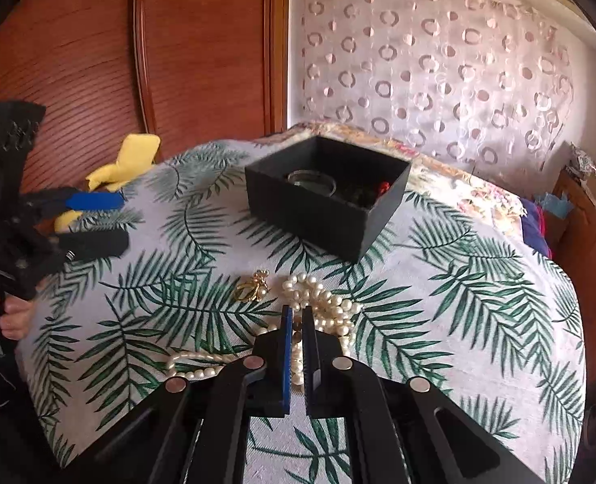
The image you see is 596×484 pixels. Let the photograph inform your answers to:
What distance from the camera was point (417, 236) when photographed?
24.1cm

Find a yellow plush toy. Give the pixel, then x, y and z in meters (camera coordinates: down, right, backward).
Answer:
[129, 162], at (-0.217, -0.447, -0.526)

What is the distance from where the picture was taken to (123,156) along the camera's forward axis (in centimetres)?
50.2

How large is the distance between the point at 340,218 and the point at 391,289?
0.233 ft

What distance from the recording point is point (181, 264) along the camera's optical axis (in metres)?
0.21

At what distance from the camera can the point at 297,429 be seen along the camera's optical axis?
0.11 m

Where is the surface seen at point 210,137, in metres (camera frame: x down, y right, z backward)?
(-0.486, -0.402, -1.027)

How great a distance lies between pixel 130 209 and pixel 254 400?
0.32 metres

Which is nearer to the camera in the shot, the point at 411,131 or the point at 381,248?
the point at 381,248

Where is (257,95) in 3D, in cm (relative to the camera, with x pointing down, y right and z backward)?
(-77.9, -21.3, -115.0)

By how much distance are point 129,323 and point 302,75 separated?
235.8 cm

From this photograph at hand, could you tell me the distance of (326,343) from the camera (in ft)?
0.30

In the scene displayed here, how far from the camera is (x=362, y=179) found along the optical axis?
285mm

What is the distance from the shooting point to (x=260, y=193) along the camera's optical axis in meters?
0.23

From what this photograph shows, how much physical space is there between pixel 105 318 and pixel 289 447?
0.18 metres

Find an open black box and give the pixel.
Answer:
(327, 206)

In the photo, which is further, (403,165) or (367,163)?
(367,163)

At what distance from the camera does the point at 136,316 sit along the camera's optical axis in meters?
0.17

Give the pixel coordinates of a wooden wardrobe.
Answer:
(76,61)

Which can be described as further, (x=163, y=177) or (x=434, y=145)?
(x=434, y=145)
